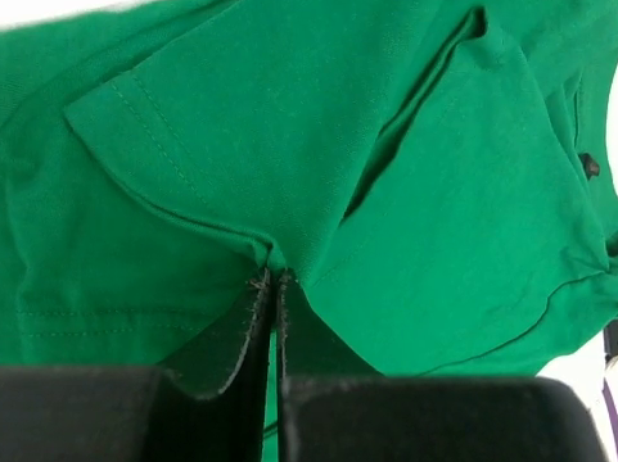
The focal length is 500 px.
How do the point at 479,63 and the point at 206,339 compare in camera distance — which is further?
the point at 479,63

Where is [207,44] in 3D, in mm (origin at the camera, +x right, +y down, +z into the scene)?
(-30, -54, 144)

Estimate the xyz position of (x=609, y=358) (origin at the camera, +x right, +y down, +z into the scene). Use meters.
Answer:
(0.224, 0.095, 0.376)

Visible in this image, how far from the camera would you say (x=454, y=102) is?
20.0 centimetres

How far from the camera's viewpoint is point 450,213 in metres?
0.23

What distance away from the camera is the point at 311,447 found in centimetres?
3.1

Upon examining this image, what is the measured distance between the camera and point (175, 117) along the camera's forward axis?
147 millimetres

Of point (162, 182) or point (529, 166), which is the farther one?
point (529, 166)

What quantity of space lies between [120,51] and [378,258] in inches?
5.04

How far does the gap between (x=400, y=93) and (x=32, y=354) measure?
154 mm

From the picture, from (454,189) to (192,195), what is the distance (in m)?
0.12

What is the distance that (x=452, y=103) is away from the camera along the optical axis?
20.0 centimetres

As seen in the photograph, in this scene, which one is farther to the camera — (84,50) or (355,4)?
(355,4)

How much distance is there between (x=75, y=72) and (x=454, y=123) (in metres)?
0.14

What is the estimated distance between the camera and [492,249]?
25.1cm

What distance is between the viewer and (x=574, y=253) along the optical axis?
0.927ft

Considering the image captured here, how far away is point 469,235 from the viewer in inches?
9.41
